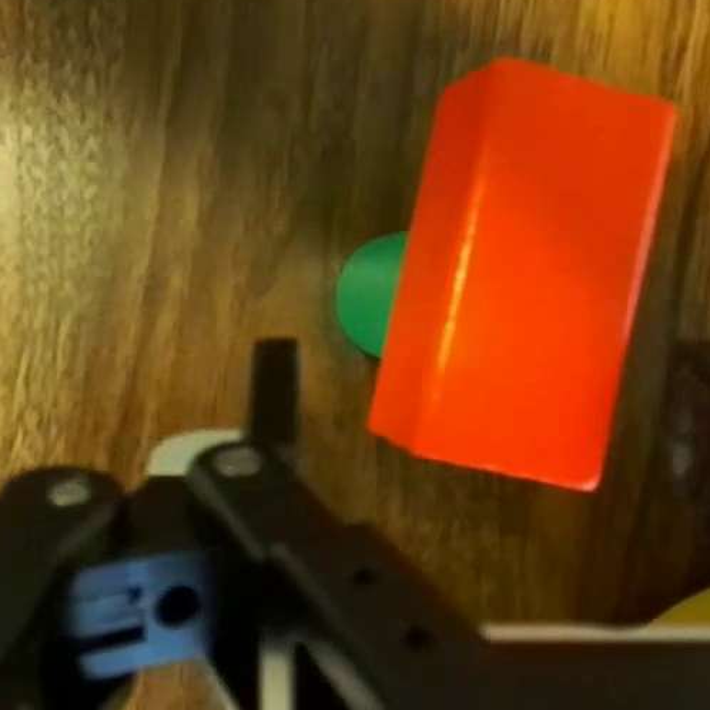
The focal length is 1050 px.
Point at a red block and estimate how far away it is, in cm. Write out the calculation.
Pixel: (548, 150)
Edge pixels: (480, 468), (564, 74)
Size in the image = √((564 − 480)² + (468 − 74)²) = 403 px
Real size ≈ 5.9 cm
Distance = focal length × real size ÷ size in the image = 1050 × 5.9 ÷ 403 = 15.4 cm
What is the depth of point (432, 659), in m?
0.084
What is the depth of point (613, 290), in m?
0.157
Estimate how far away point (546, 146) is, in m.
0.154
